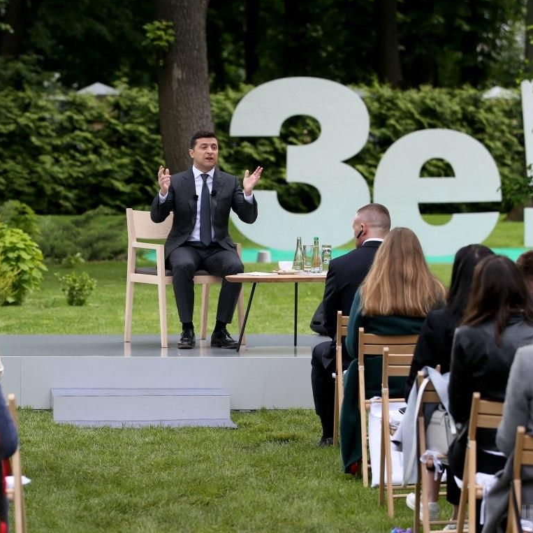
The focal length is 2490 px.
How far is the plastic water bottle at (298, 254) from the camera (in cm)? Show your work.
Endpoints: (298, 237), (298, 271)
Actual span ≈ 23.3 cm
Span in the image = 271 − 237 = 34 px
Distance = focal length × actual span ÷ span in the image = 2490 × 23.3 ÷ 34 = 1706.4 cm
